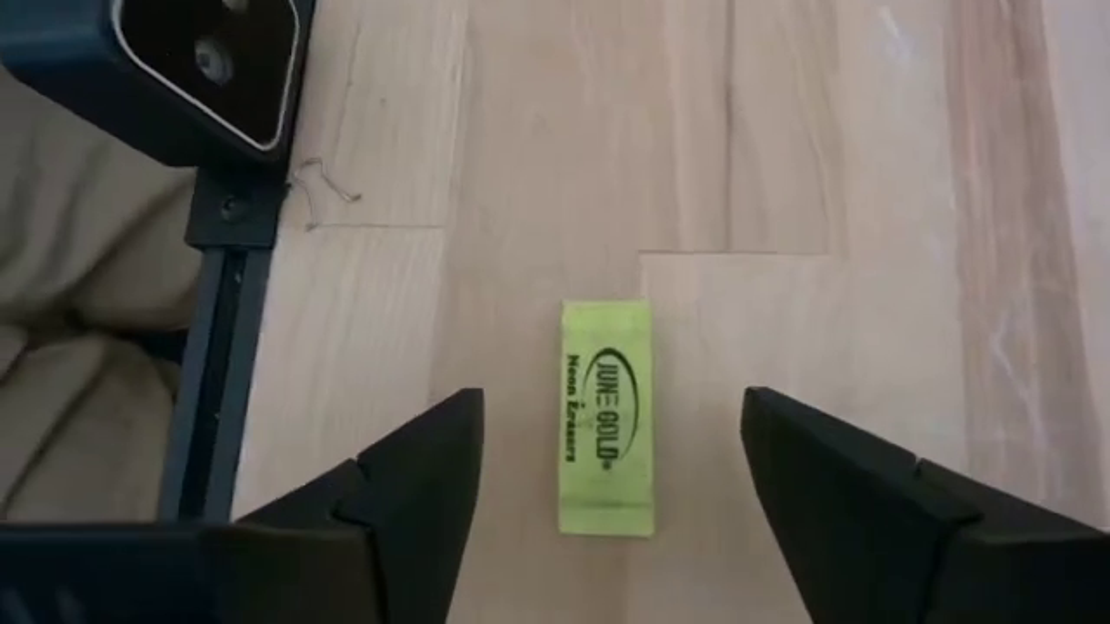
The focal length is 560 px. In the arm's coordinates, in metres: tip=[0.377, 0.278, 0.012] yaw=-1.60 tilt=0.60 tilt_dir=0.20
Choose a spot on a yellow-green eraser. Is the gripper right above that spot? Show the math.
Yellow-green eraser: pixel (609, 444)
Spot straight below the gripper: (613, 411)
Gap right in the picture ≈ -0.001 m
Gap up in the picture ≈ -0.007 m
Picture right, in the arm's axes = (cos(yaw), sin(yaw)) = (cos(-1.60), sin(-1.60)) = (-0.029, -1.000)
Picture up, in the arm's axes = (-sin(yaw), cos(yaw)) = (1.000, -0.029)
Move = gap right × picture right + gap up × picture up = -0.001 × (-0.029, -1.000) + (-0.007) × (1.000, -0.029) = (-0.007, 0.001) m
Target = tip + move = (0.377, 0.278) + (-0.007, 0.001) = (0.370, 0.279) m
Distance to move = √((-0.007)² + 0.001²) = 0.007 m
Lined up (within 0.02 m)? 0.007 < 0.02, so yes
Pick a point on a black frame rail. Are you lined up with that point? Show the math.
Black frame rail: pixel (217, 345)
Spot straight below the gripper: (613, 411)
Gap right in the picture ≈ -0.096 m
Gap up in the picture ≈ 0.015 m
Picture right, in the arm's axes = (cos(yaw), sin(yaw)) = (cos(-1.60), sin(-1.60)) = (-0.029, -1.000)
Picture up, in the arm's axes = (-sin(yaw), cos(yaw)) = (1.000, -0.029)
Move = gap right × picture right + gap up × picture up = -0.096 × (-0.029, -1.000) + 0.015 × (1.000, -0.029) = (0.018, 0.096) m
Target = tip + move = (0.377, 0.278) + (0.018, 0.096) = (0.395, 0.374) m
Distance to move = √(0.018² + 0.096²) = 0.098 m
Lined up (within 0.02 m)? 0.098 ≥ 0.02, so no
